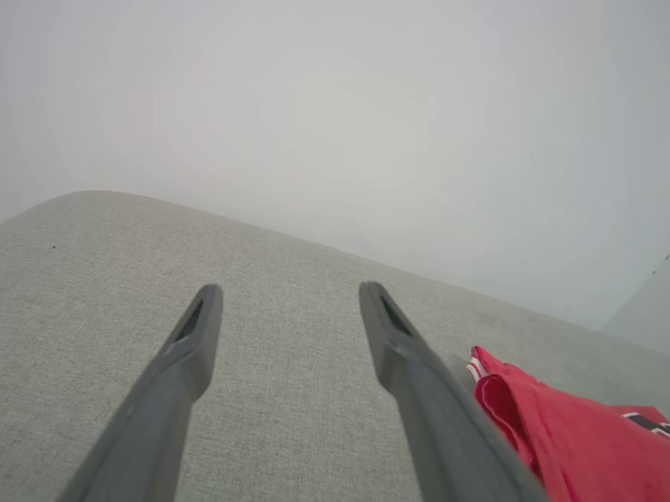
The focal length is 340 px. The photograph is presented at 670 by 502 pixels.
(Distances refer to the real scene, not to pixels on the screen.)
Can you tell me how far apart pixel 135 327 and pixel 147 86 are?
43.9cm

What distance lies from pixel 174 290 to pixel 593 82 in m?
0.657

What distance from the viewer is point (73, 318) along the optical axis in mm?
238

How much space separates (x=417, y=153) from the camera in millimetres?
586

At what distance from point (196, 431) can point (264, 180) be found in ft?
1.499

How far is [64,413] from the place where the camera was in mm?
181

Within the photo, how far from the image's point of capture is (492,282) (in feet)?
2.377

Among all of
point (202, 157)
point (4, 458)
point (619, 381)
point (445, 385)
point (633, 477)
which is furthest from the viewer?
point (202, 157)

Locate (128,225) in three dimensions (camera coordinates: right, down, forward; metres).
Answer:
(-0.239, -0.030, 0.374)

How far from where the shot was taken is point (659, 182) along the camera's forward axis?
2.111 ft

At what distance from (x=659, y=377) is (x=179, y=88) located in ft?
2.589

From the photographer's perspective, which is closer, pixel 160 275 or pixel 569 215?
pixel 160 275

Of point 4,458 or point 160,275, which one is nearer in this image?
point 4,458

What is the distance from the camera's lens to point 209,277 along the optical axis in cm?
32.8

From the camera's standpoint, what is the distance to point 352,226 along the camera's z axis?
0.646 m

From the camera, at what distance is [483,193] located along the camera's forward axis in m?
0.630

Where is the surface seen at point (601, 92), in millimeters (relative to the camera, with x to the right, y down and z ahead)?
(408, -244, 557)

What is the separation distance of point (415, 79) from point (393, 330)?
529 mm

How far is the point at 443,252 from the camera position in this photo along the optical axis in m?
0.685

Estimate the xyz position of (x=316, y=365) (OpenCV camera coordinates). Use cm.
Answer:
(-1.5, 9.0, 27.5)

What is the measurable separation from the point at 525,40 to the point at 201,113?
0.495 meters

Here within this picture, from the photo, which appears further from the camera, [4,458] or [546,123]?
[546,123]

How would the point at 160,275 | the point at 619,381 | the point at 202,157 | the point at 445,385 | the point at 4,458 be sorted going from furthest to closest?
the point at 202,157 → the point at 619,381 → the point at 160,275 → the point at 4,458 → the point at 445,385
